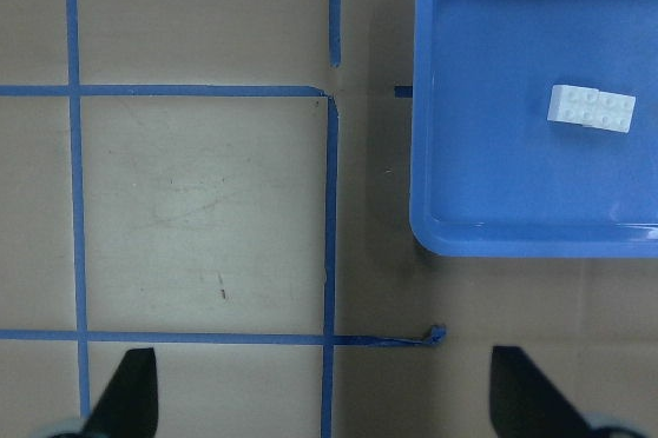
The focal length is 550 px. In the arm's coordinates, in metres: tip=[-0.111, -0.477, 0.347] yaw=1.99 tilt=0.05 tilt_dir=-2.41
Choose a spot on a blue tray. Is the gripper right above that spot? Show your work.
Blue tray: at (518, 20)
Going straight down, the gripper lands at: (306, 193)
Offset right in the image ≈ 0.194 m
Offset up in the image ≈ 0.155 m
Image right, in the arm's axes = (cos(yaw), sin(yaw)) = (cos(1.99), sin(1.99)) = (-0.407, 0.913)
Image up, in the arm's axes = (-sin(yaw), cos(yaw)) = (-0.913, -0.407)
Move = offset right * image right + offset up * image up = 0.194 * (-0.407, 0.913) + 0.155 * (-0.913, -0.407) = (-0.220, 0.114) m
Target = tip + move = (-0.111, -0.477) + (-0.220, 0.114) = (-0.331, -0.363) m
Length of the move = sqrt((-0.220)^2 + 0.114^2) = 0.248 m
Lined up (within 0.02 m)? 0.248 >= 0.02, so no
